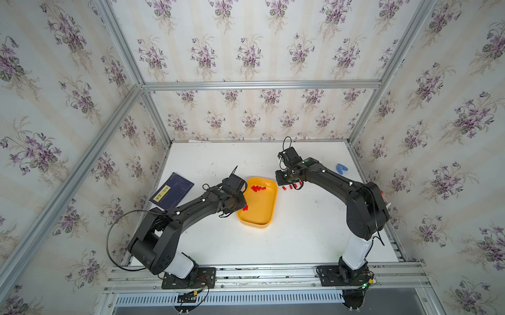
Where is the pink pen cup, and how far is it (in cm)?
(384, 198), 85.1 cm
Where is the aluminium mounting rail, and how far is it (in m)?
(392, 276), 0.769 m
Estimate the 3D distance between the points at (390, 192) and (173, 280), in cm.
105.5
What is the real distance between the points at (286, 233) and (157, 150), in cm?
87.3
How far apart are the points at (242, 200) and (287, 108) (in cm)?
60.7
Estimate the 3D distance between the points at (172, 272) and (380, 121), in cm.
114.5
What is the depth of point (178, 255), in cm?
55.0
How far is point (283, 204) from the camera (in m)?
0.952
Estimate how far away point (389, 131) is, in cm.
95.6
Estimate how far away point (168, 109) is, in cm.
108.4
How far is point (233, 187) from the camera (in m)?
0.696
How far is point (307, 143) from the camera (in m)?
1.245
